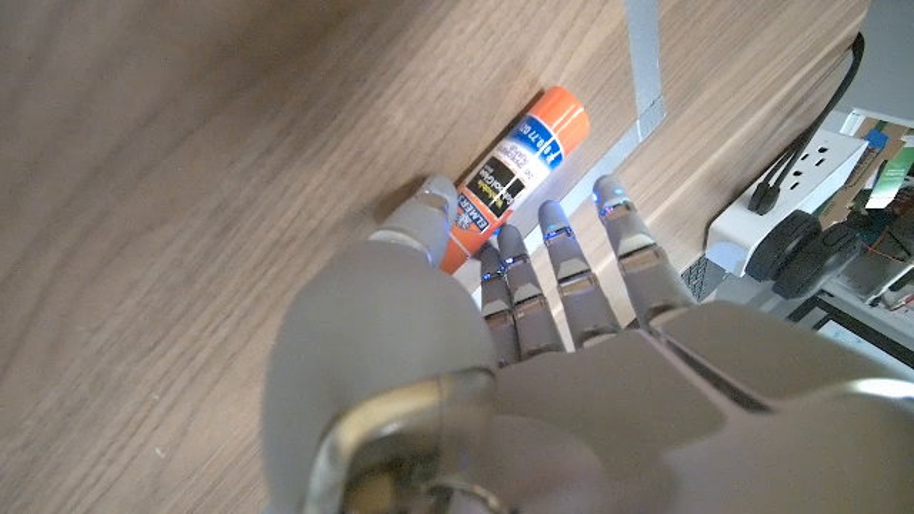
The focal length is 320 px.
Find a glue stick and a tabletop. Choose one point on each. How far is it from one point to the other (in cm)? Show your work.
Glue stick: pixel (503, 176), depth ≈ 14.5 cm
Tabletop: pixel (216, 172), depth ≈ 11.0 cm
Difference in the image plane ≈ 10.5 cm
Depth difference = 14.5 − 11.0 = 3.5 cm
Straight-line distance = √(difference in the image plane² + depth difference²) = √(10.5² + 3.5²) = 11.1 cm
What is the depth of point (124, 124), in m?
0.093
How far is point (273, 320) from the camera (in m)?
0.154
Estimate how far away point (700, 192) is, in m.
0.297
